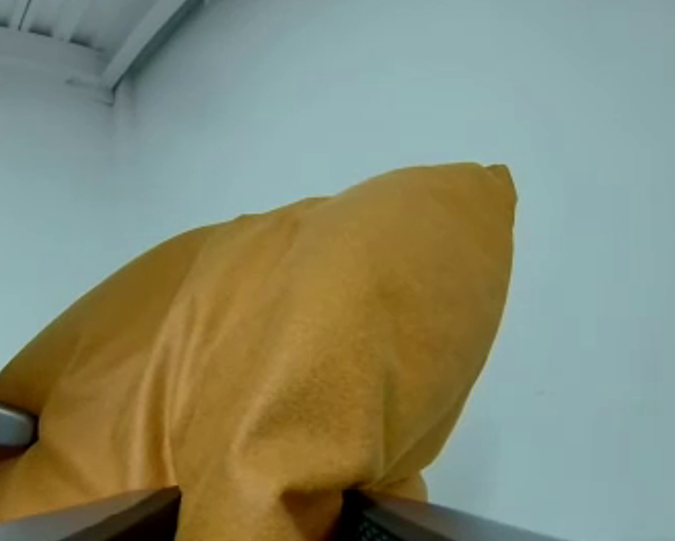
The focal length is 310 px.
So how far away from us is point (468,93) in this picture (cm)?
67
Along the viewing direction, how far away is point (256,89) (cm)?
98
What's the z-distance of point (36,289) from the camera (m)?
0.94
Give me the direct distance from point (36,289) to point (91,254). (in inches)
12
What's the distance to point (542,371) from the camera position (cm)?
57
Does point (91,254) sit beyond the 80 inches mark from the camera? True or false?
False
